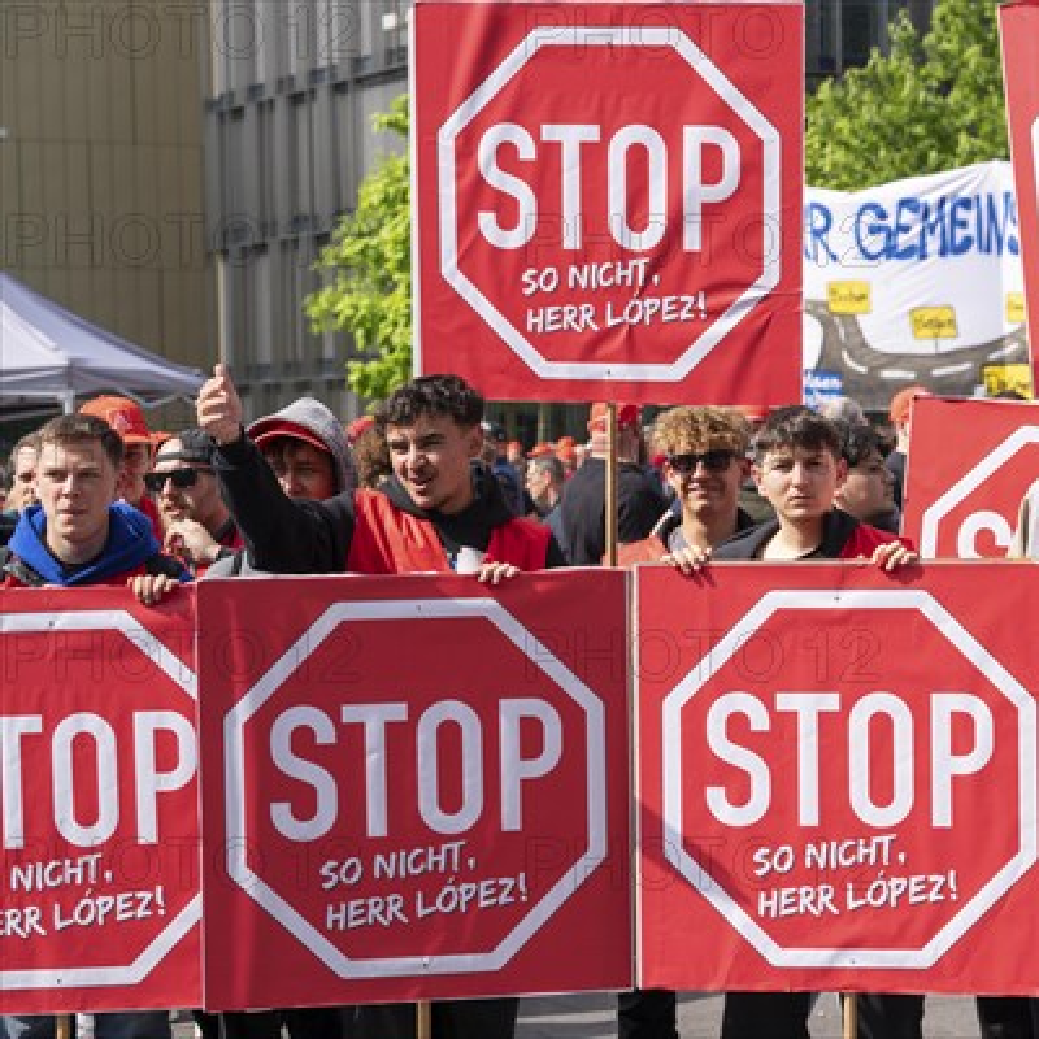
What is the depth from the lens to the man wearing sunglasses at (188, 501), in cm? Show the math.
Edges: (171, 435), (212, 574)
Physical span across the line of sight: about 40.6 cm
Apparent span = sqrt((212 - 171)^2 + (574 - 435)^2) = 145 px
Focal length: about 2520 px
Distance from the camera = focal length * physical span / apparent span = 2520 * 40.6 / 145 = 705.6 cm
